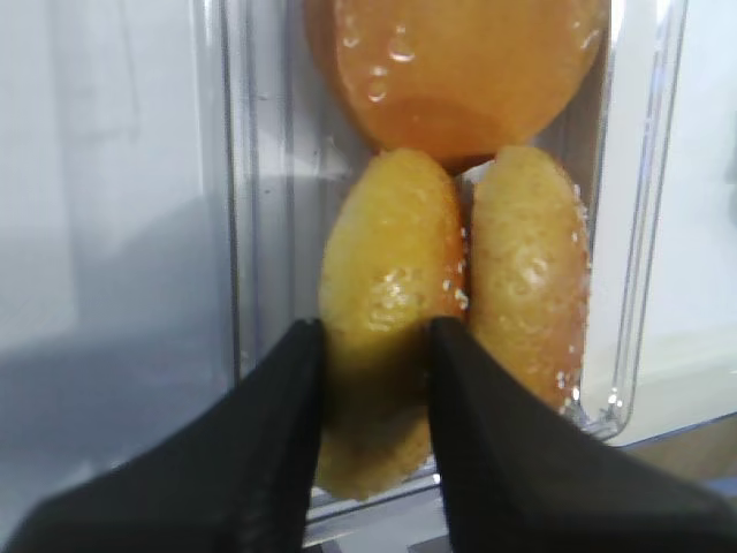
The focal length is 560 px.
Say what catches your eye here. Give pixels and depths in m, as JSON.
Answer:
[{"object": "plain bun", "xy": [455, 69], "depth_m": 0.162}, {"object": "bun bin", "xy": [236, 230], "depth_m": 0.177}]

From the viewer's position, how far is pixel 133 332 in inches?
6.78

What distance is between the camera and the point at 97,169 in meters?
0.158

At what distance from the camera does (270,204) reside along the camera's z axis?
0.179 m

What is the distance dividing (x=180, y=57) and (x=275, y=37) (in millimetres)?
28

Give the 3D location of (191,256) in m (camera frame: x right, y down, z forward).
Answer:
(-0.055, 0.002, 0.173)

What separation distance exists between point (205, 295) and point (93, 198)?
0.043 meters

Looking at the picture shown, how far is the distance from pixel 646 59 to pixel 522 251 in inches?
5.48

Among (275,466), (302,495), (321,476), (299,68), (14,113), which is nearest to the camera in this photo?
(275,466)

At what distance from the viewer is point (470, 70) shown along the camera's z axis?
16.4cm

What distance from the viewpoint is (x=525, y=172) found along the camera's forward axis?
0.148 m

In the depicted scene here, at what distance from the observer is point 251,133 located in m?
0.171

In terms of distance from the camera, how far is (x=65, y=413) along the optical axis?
17.0 cm

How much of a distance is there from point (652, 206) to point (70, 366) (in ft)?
0.750

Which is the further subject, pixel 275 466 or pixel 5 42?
pixel 5 42

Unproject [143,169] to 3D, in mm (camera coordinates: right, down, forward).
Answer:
(-65, -23, 163)

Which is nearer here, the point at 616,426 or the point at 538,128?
the point at 538,128

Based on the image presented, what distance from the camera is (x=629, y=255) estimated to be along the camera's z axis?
244 mm
